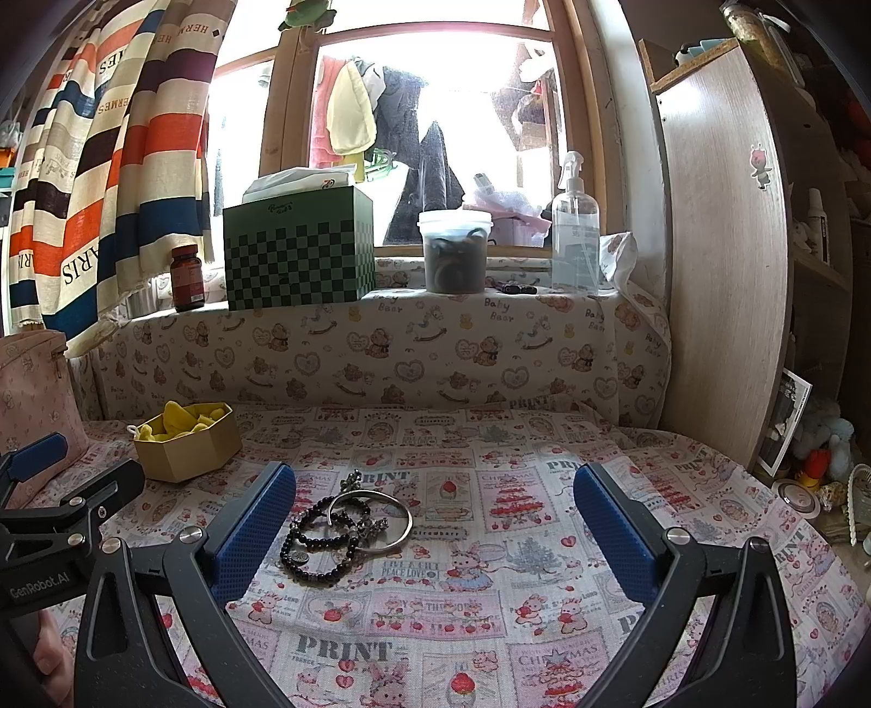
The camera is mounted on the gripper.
A list of the two items meant to run from left to right was accidentally written right to left. Which item heads that mistaken list, the brown pill bottle @ (185, 271) or the spray bottle @ (576, 209)? -> the spray bottle
Which way does the brown pill bottle @ (185, 271) slide in the picture if it's pulled away from the spray bottle @ (576, 209), left or right? -> left
